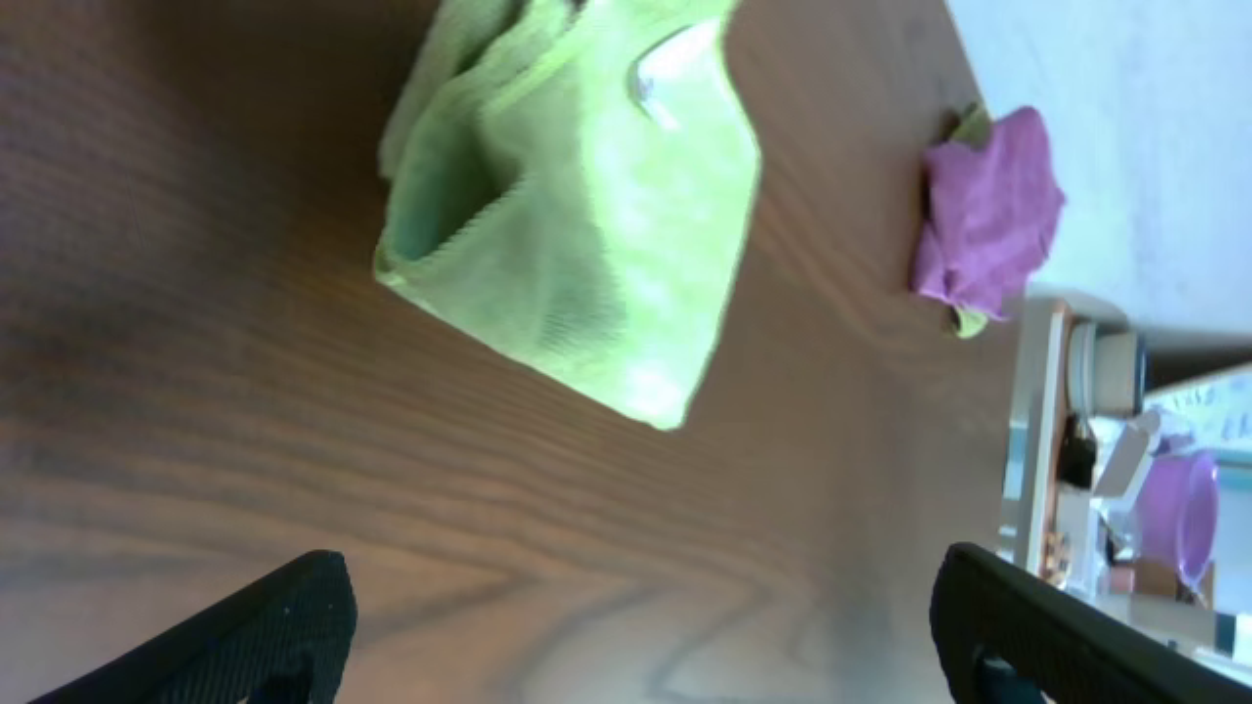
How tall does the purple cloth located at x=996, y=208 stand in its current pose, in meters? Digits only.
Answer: 0.073
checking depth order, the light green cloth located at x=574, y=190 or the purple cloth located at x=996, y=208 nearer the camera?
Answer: light green cloth
